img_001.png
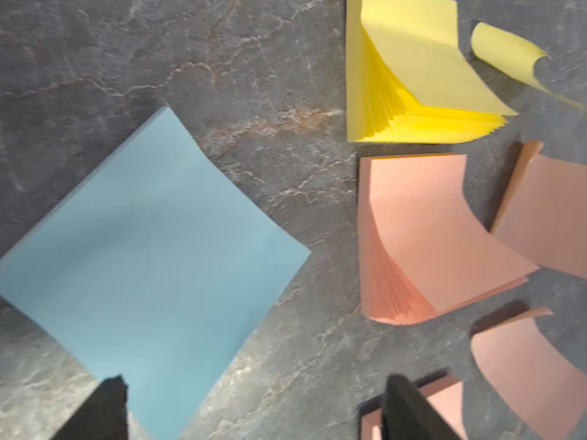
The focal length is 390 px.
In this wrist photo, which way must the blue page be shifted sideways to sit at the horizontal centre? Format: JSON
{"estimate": "right"}
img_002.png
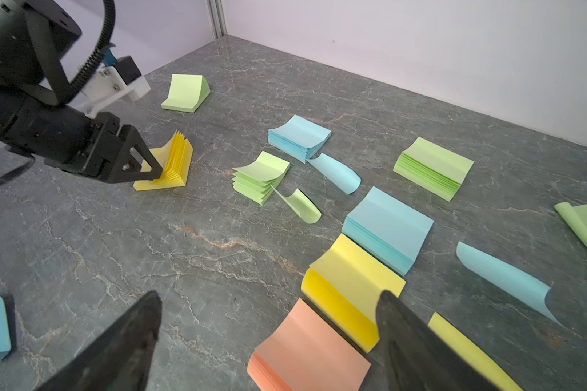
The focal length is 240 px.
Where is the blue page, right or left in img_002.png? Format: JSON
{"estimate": "right"}
